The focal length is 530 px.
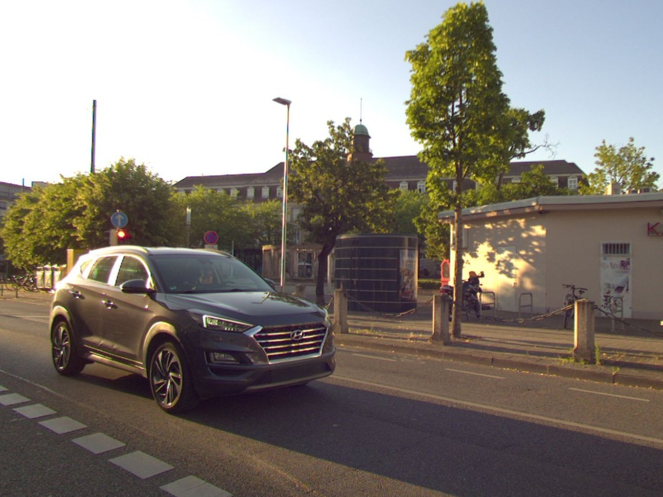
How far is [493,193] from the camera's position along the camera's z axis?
2781 centimetres

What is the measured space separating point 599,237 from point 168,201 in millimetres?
24370

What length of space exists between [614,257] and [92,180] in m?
25.5

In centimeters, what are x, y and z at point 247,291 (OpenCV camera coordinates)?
(-95, 48, 610)

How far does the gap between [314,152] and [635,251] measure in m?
12.8

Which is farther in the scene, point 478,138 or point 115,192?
point 115,192

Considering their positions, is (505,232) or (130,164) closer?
(505,232)

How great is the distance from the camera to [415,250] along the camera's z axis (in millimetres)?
18129

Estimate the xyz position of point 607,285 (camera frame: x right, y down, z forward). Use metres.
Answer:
(9.20, 1.18, 17.09)

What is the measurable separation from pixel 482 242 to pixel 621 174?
1565 cm

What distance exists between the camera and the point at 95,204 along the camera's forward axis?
28593mm

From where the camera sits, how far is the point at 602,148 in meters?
31.6

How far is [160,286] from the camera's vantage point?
18.4ft

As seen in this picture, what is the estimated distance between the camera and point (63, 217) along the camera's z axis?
3271 cm

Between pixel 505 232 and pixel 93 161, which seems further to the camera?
pixel 93 161

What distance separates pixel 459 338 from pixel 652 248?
9.46m

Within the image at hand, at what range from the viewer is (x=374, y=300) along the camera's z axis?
17.9 metres

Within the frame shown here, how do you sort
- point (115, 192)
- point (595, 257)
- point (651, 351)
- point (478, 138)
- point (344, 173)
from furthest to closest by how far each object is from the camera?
1. point (115, 192)
2. point (344, 173)
3. point (595, 257)
4. point (478, 138)
5. point (651, 351)

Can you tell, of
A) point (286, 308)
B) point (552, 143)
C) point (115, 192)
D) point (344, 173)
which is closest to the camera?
point (286, 308)

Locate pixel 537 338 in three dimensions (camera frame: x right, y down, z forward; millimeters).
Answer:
(4567, 1952, 11431)

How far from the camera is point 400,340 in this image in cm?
1127

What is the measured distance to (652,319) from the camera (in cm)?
1638

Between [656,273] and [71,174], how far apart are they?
32.3 m
